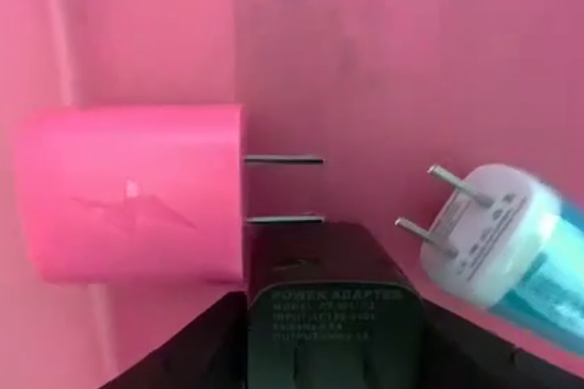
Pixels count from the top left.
Hauling the white-and-blue plug adapter at pixel (539, 256) over to the pink plug adapter at pixel (131, 192), which side of the white-and-blue plug adapter at pixel (539, 256) is the leading side, right or left? Left.
If image x increased to the left instead, would the x of the black power adapter at pixel (333, 327) minus the x of the white-and-blue plug adapter at pixel (539, 256) be negative or positive? Positive.
If a line-scan sensor read this frame column by column starting from the right edge, which would it capture first, the black power adapter at pixel (333, 327) or the pink plug adapter at pixel (131, 192)? The black power adapter.
